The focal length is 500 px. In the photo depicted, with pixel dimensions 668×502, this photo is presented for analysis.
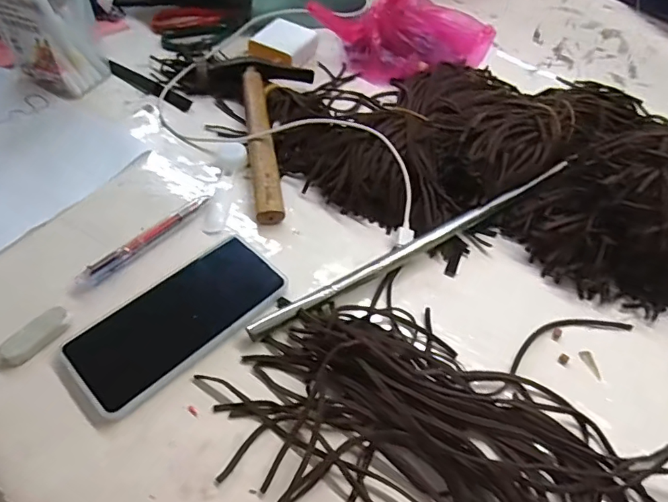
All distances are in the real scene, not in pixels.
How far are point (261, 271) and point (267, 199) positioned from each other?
3.23 inches

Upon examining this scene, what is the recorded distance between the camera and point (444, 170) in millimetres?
465

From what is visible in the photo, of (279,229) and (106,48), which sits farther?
(106,48)

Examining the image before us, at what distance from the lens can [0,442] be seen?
1.089 feet

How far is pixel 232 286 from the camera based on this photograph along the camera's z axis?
39.7 cm

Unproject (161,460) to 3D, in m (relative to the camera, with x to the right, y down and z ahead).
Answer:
(-0.113, 0.137, 0.324)

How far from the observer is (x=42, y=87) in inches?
22.42

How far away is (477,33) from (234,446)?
53.3 cm

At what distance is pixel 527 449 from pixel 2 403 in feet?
1.198

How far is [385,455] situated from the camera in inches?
13.04

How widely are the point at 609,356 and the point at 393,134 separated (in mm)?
268

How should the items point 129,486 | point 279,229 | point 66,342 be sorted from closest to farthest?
1. point 129,486
2. point 66,342
3. point 279,229

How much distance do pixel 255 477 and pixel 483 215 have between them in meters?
0.293

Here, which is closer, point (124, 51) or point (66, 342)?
point (66, 342)

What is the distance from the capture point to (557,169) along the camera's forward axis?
1.619 ft

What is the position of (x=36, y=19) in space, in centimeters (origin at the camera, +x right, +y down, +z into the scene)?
(-30.5, -23.7, 50.9)

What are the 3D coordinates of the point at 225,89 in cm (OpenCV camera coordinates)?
(-13.0, -19.3, 59.2)

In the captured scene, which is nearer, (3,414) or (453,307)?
(3,414)

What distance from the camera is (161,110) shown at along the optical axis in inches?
22.22

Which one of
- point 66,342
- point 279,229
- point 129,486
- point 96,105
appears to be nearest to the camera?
point 129,486

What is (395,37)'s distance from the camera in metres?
0.592

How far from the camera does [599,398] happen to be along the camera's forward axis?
365mm

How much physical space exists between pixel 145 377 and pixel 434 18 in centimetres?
49.7
